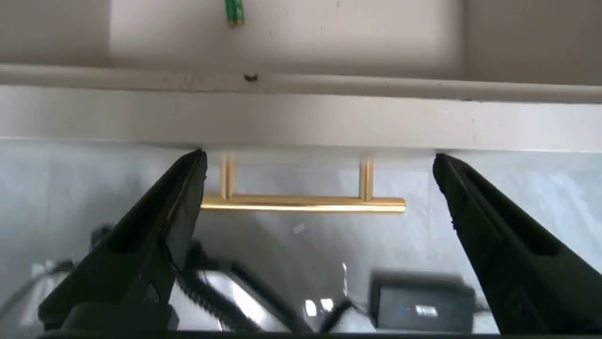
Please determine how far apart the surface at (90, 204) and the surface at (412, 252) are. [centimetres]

That's roughly 69.3 centimetres.

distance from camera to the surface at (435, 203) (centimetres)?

The camera is 64.9 centimetres from the surface at (435, 203).

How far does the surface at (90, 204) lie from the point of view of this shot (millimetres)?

That's 641 millimetres.

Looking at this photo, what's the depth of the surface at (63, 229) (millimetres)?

Roughly 640 millimetres from the viewpoint.

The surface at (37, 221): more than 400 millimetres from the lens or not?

yes

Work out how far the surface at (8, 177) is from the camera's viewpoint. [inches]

The surface at (8, 177) sits about 25.2 inches away.

